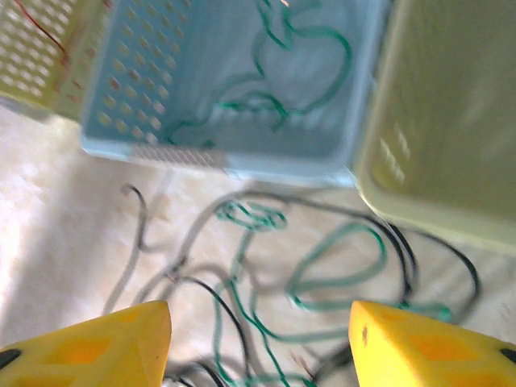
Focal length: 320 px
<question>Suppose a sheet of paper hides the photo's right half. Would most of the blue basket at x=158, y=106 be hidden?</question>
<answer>No.</answer>
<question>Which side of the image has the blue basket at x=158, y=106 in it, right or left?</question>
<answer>Left.</answer>
